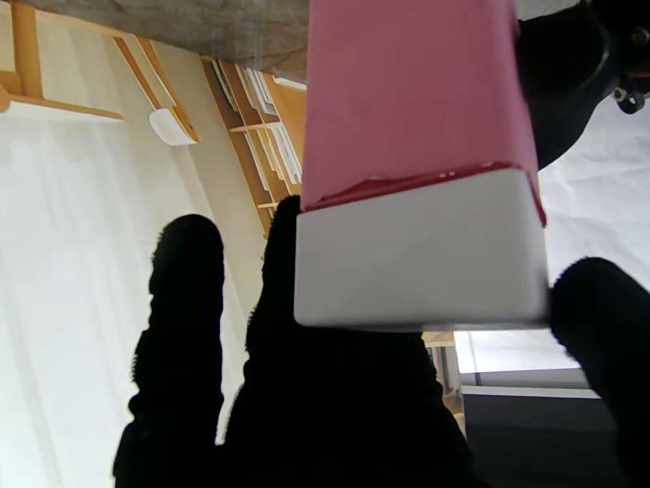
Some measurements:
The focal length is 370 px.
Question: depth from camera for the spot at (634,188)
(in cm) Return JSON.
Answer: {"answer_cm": 132.5}

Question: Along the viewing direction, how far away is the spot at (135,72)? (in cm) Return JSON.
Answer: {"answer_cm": 44.0}

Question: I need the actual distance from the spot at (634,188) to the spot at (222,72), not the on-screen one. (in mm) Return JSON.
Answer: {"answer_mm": 1543}

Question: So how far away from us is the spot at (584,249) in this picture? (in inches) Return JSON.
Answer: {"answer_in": 55.9}

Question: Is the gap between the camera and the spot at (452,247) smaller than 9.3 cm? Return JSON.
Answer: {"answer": true}

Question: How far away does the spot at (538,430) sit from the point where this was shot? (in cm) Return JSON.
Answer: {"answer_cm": 321.5}

